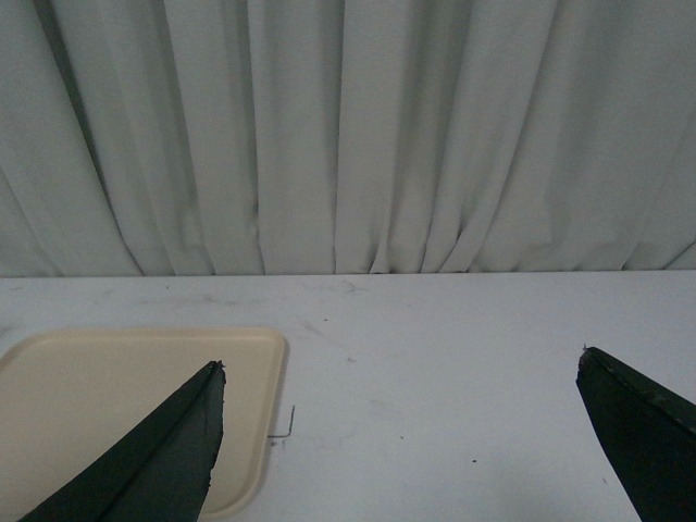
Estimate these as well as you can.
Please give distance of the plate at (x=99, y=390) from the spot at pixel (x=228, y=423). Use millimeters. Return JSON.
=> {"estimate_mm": 151}
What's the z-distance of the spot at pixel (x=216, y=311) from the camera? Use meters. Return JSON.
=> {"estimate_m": 0.562}
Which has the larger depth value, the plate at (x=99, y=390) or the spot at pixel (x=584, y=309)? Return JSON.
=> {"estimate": "spot at pixel (x=584, y=309)"}
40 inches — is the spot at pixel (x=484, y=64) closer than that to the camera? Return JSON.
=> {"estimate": true}
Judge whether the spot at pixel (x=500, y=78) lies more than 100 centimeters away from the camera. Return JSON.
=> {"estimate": false}
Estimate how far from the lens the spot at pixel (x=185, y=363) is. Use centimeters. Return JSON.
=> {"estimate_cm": 47.6}
